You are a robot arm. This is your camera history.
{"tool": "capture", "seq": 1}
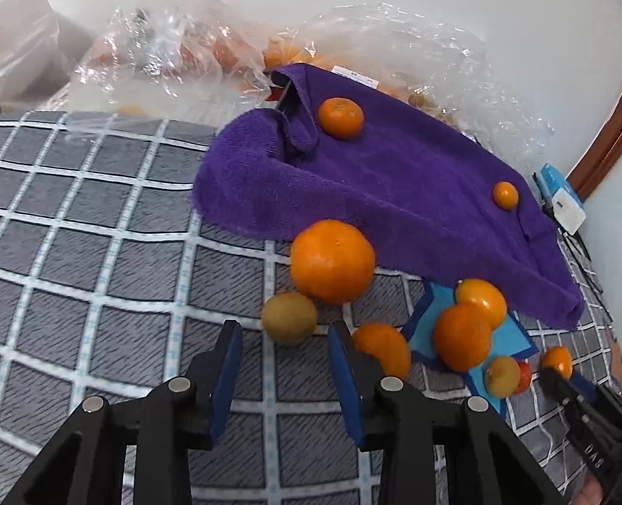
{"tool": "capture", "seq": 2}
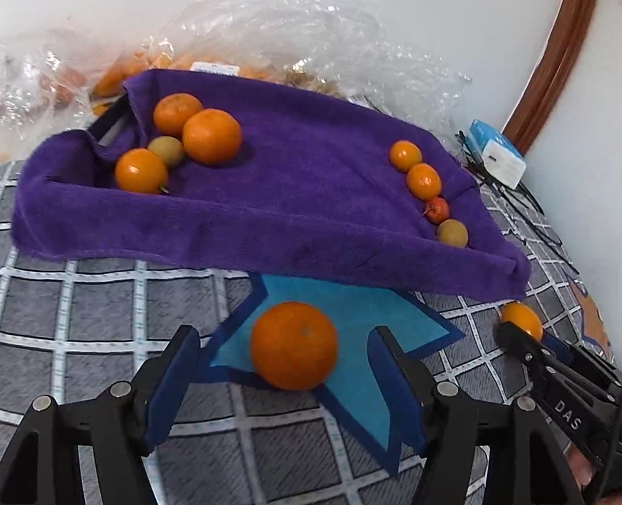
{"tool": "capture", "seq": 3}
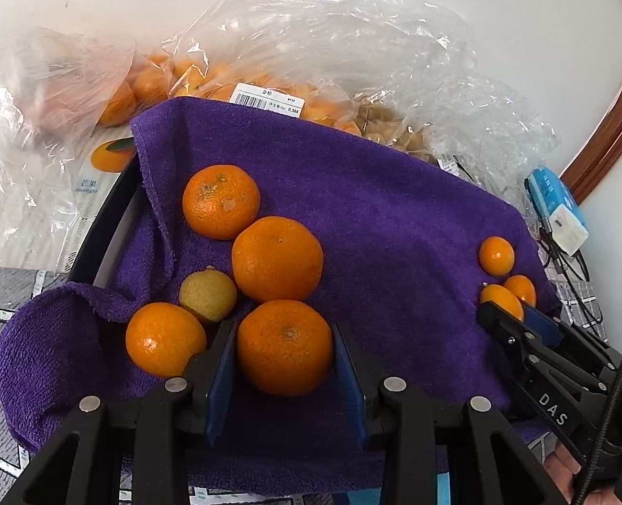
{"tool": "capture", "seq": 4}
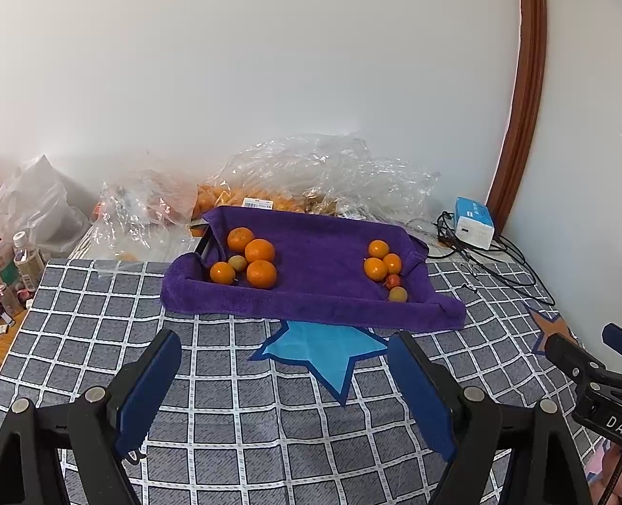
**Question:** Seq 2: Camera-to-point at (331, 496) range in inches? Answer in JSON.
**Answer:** {"answer_in": 3.7}

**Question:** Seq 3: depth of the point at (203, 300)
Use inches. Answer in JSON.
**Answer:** {"answer_in": 4.5}

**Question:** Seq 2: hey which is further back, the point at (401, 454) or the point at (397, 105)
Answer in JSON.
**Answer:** {"answer": "point at (397, 105)"}

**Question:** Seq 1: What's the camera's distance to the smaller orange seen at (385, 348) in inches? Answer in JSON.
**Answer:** {"answer_in": 4.7}

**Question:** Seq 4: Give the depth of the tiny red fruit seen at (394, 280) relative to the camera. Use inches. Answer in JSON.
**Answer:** {"answer_in": 16.0}

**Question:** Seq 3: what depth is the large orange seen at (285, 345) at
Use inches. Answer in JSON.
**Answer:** {"answer_in": 3.8}

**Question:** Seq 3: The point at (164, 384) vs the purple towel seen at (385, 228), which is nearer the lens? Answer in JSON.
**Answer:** {"answer": "point at (164, 384)"}

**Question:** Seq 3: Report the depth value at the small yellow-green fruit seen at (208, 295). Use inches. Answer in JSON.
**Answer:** {"answer_in": 4.6}

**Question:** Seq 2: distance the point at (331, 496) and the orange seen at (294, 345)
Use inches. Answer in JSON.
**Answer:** {"answer_in": 2.8}

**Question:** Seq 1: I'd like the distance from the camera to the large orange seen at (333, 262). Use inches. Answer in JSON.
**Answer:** {"answer_in": 5.1}

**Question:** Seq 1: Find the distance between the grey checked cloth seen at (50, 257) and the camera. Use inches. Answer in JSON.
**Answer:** {"answer_in": 4.2}

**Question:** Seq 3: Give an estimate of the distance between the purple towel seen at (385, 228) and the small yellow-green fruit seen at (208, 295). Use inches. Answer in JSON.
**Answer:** {"answer_in": 5.2}

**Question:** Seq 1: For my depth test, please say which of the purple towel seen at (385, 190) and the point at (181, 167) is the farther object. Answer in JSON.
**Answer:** {"answer": "purple towel seen at (385, 190)"}

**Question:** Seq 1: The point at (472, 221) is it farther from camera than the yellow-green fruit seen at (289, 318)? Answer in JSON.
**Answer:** {"answer": true}

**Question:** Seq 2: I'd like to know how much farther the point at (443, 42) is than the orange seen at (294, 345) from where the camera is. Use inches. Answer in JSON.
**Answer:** {"answer_in": 10.5}

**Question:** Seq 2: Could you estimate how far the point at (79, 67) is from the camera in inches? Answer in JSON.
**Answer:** {"answer_in": 6.9}

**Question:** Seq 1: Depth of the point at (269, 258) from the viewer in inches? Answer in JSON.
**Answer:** {"answer_in": 6.1}

